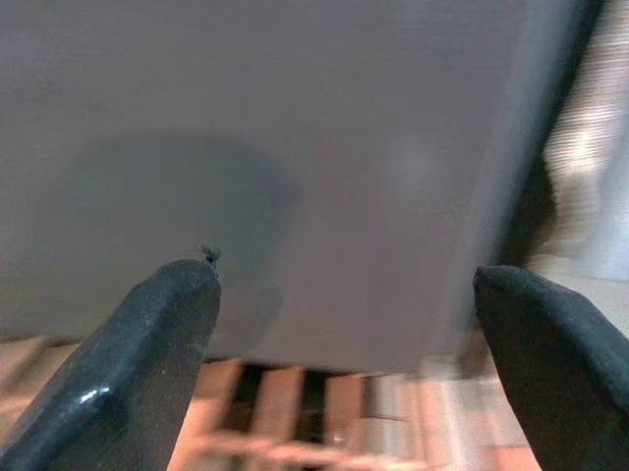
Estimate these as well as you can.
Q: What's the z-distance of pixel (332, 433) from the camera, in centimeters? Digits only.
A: 25.5
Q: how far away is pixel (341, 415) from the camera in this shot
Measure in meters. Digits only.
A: 0.265
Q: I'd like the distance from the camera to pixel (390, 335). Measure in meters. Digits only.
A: 0.261
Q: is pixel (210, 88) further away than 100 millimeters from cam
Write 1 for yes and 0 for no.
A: 1
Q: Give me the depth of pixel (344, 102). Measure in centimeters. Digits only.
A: 18.3
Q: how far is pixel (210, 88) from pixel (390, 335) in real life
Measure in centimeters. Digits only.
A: 18.1
